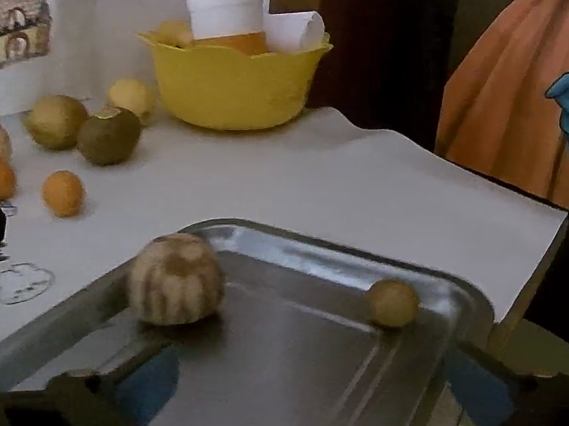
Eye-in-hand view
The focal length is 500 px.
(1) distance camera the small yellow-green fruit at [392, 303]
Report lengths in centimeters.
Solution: 25.1cm
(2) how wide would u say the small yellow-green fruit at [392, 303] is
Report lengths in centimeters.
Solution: 2.8cm
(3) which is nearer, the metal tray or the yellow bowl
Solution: the metal tray
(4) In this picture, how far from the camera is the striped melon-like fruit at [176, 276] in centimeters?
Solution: 23.8cm
